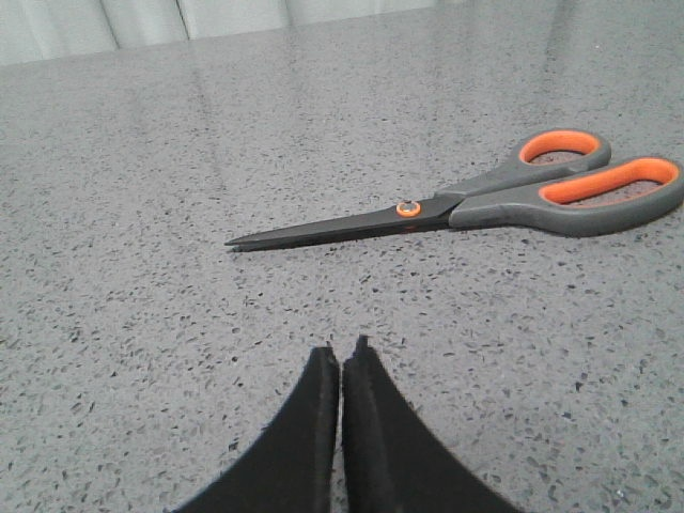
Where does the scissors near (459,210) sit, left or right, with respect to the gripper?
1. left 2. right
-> 2.
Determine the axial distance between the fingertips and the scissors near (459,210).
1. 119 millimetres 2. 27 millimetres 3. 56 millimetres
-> 1.
